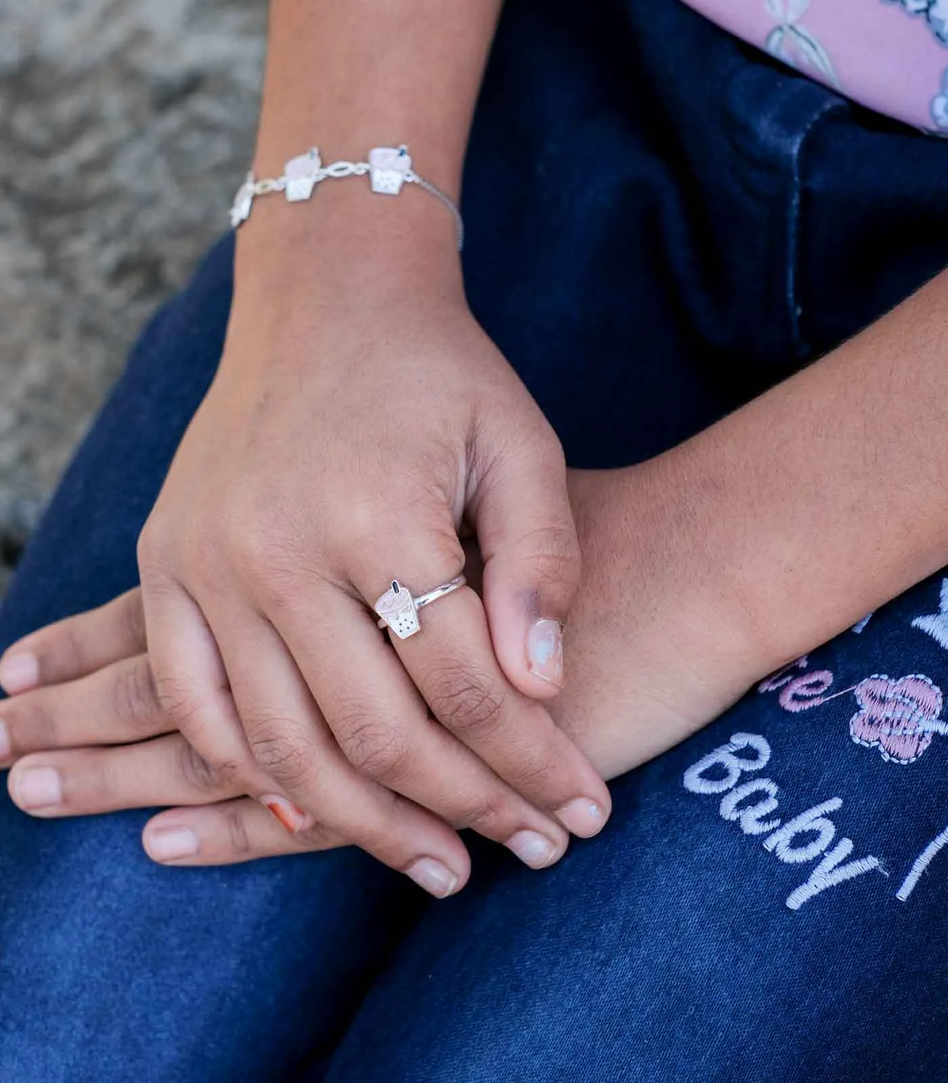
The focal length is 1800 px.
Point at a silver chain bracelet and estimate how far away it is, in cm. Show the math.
Pixel: (313, 172)
Opposite edges: (238, 189), (445, 192)
Apparent size = √((445 − 238)² + (192 − 189)²) = 207 px
True size ≈ 4.6 cm
Depth = focal length × true size / apparent size = 1800 × 4.6 / 207 = 40.0 cm
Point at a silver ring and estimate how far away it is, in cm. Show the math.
Pixel: (409, 606)
Opposite edges: (378, 621), (465, 579)
Apparent size = √((465 − 378)² + (621 − 579)²) = 97 px
True size ≈ 1.8 cm
Depth = focal length × true size / apparent size = 1800 × 1.8 / 97 = 33.4 cm
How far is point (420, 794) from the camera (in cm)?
35.9
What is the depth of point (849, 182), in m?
0.374
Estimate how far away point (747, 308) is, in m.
0.405
